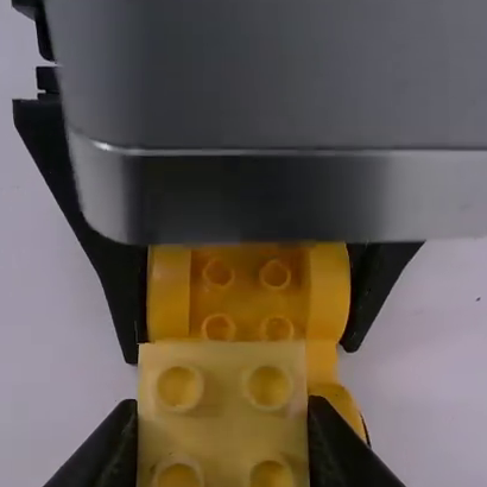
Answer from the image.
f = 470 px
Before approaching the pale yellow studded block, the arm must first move 0.1 centimeters left and 0.8 centimeters up.
